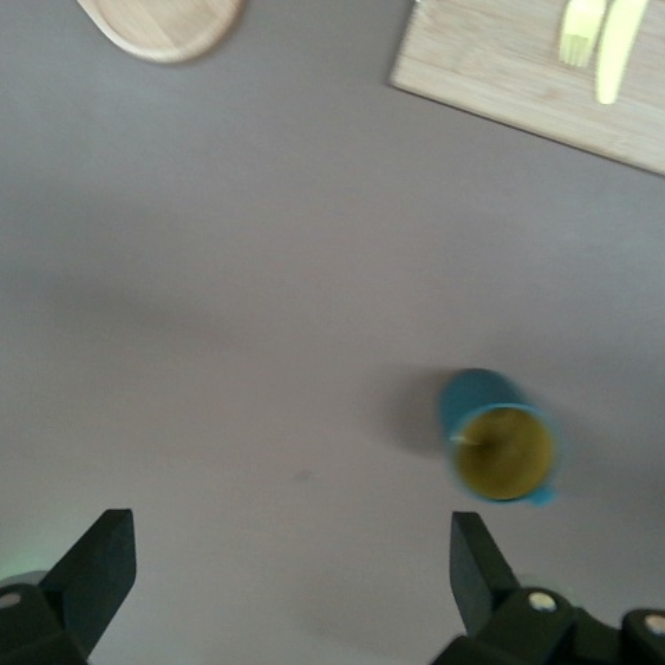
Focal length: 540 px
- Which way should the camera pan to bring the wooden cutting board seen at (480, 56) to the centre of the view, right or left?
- right
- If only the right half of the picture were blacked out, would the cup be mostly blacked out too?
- yes
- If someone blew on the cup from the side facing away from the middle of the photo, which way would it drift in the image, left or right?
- left
